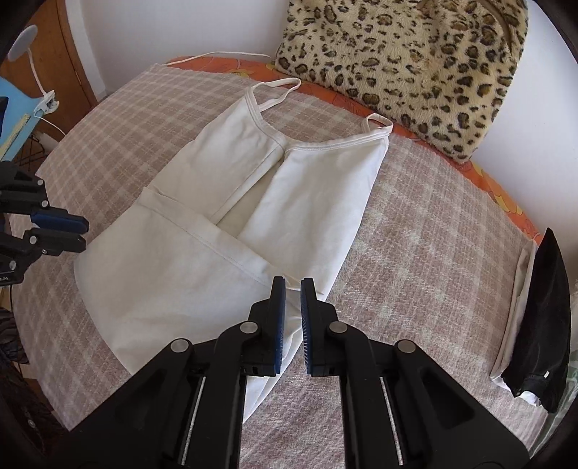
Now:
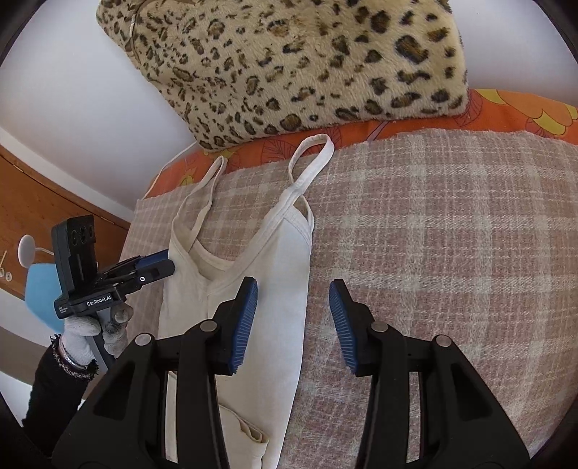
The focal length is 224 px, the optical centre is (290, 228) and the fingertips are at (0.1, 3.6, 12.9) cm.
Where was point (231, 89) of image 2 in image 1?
[354, 52]
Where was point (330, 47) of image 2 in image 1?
[430, 87]
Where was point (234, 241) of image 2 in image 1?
[304, 133]
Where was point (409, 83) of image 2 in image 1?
[449, 132]
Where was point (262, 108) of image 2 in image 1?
[362, 77]
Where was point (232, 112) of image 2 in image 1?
[336, 62]
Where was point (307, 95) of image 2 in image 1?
[395, 94]
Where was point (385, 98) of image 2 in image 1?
[433, 129]
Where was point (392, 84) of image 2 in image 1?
[442, 126]
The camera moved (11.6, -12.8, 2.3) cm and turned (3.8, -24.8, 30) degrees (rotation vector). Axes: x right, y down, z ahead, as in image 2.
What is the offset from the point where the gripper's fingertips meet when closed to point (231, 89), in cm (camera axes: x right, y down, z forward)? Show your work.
In image 1: (354, 52)
Lens distortion: significant, but it mostly cancels in the depth
With the camera's turn undone = (354, 52) rotated by (-3.8, 24.8, -30) degrees = (355, 19)
Shift in x = 355 − 231 = 124 px
Pixels from centre = 355 − 290 = 65 px
Depth = (focal length × move right − pixels from centre × move ahead) / shift = (224 × 11.6 − 65 × 2.3) / 124 = (2598.4 − 149.5) / 124 = 2448.9 / 124 = 19.7 cm
Right of the camera ≈ -6.3 cm
Down from the camera ≈ -14.6 cm
From the fingertips = (right, down, depth) − fingertips = (-6.3, -14.6, 19.7) − (0.1, 3.6, 12.9) = (-6.4, -18.2, 6.8) cm
Would closing now pinch that exact spot? no
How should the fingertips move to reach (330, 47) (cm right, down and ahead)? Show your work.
In image 1: (430, 87)
Lens distortion: too large to triangulate
Depth ≈ 13.2 cm
Right of the camera ≈ 3.2 cm
Down from the camera ≈ -14.3 cm
From the fingertips = (right, down, depth) − fingertips = (3.2, -14.3, 13.2) − (0.1, 3.6, 12.9) = (3.1, -17.9, 0.3) cm
Would closing now pinch that exact spot? no
